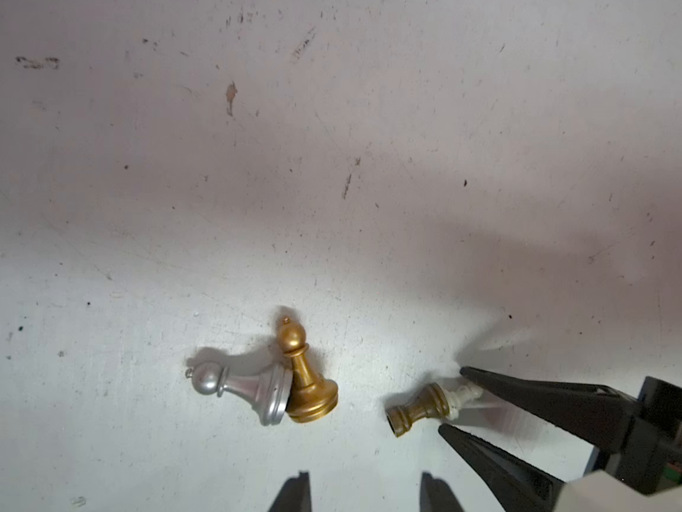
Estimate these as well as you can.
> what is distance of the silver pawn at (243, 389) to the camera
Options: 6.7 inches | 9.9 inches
6.7 inches
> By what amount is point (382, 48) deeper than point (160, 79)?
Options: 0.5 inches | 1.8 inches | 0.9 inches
0.9 inches
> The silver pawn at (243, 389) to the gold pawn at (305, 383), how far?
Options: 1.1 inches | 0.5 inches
1.1 inches
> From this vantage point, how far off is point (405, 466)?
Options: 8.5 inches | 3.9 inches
8.5 inches
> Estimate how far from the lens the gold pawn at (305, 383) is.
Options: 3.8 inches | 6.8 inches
6.8 inches
